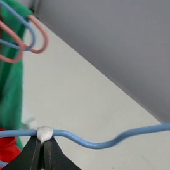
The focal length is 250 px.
Assess if pixel x=24, y=89 is at a larger distance from the camera than pixel x=82, y=14. (Y/N) -> N
Assess if pixel x=169, y=45 is at a larger distance from the camera than pixel x=97, y=160. (Y/N) -> Y
Estimate the true distance between pixel x=44, y=103 and pixel x=97, y=160. Report lengths in m. Round it. -> 0.18 metres
